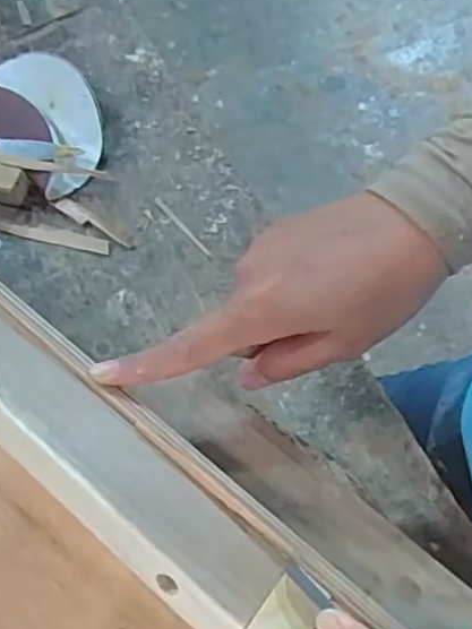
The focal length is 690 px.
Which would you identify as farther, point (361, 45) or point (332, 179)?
point (361, 45)

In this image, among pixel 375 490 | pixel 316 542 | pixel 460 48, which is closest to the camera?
pixel 316 542

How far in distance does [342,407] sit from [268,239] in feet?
0.476

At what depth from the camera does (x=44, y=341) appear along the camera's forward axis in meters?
0.313

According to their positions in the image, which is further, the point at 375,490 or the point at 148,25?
the point at 148,25

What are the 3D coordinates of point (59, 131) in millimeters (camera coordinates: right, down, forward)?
(-125, -130, 479)

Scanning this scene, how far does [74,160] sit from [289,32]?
1.350 meters

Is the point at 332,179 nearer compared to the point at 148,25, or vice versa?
the point at 332,179

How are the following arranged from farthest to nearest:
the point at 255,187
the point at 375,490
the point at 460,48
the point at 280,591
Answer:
1. the point at 460,48
2. the point at 255,187
3. the point at 375,490
4. the point at 280,591

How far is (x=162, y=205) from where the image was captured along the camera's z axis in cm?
46.5

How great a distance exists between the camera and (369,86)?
160.2 centimetres

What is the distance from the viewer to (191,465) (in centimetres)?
29.4

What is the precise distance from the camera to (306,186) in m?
1.479

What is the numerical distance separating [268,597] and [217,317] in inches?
4.53

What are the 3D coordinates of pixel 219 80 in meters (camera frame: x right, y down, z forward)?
(-0.041, -0.546, 1.602)

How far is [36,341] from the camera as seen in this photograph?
0.312 meters

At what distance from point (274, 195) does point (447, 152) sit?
117.3 cm

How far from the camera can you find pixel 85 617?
0.329m

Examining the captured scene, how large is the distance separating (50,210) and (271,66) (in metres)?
1.287

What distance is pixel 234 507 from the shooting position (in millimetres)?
286

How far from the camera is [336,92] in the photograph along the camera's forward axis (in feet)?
5.262

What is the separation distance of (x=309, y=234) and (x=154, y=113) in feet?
0.783

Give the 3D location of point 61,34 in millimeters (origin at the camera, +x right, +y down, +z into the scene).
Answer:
(-135, -217, 524)
